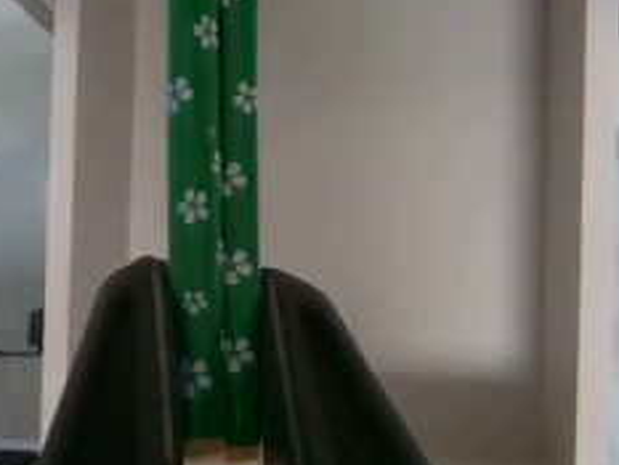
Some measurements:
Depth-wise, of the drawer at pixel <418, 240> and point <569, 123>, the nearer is point <569, 123>.
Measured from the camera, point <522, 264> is sixty-eight centimetres away.
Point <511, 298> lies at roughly sixty-eight centimetres from the camera.
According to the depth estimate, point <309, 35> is seventy-one centimetres from the camera.
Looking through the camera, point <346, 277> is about sixty-nine centimetres away.
